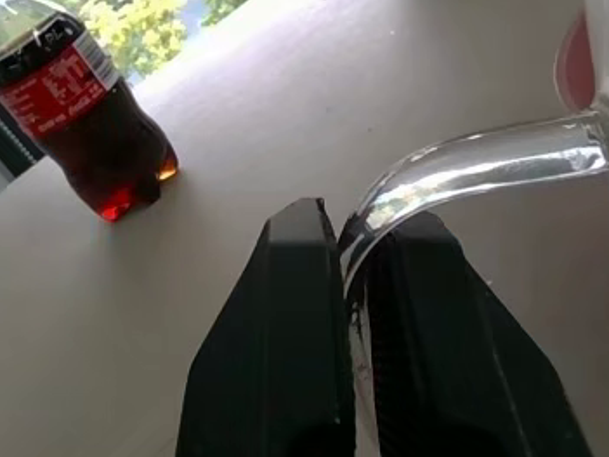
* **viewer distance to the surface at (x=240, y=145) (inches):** 15.0
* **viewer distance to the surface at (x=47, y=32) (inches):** 13.3
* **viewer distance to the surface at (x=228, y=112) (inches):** 16.9
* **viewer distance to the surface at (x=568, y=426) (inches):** 2.6
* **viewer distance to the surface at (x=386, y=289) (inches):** 3.1
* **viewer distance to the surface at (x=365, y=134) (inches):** 12.6
